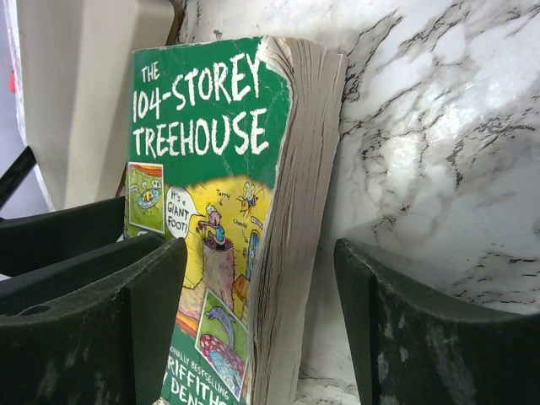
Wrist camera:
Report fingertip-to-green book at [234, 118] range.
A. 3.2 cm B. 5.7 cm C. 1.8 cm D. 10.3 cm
B.
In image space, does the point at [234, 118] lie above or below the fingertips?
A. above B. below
A.
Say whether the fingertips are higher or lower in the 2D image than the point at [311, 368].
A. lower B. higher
B.
